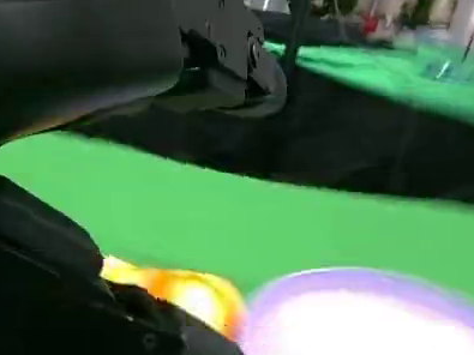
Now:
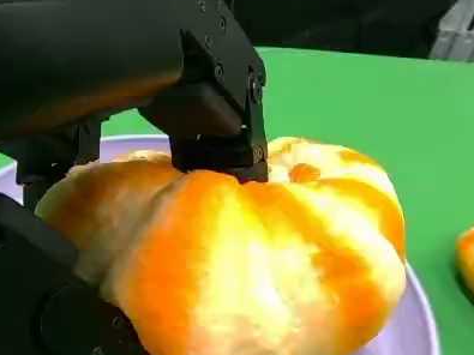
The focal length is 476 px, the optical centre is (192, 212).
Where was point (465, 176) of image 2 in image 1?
out of view
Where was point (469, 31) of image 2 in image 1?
out of view
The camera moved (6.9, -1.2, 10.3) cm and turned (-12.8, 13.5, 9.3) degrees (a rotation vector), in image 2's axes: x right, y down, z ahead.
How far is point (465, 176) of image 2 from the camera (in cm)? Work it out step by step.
Match in image 1: out of view, so can't triangulate
Estimated depth ≈ 30.6 cm
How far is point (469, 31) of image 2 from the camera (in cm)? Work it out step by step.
Match in image 1: out of view, so can't triangulate
Estimated depth ≈ 83.8 cm
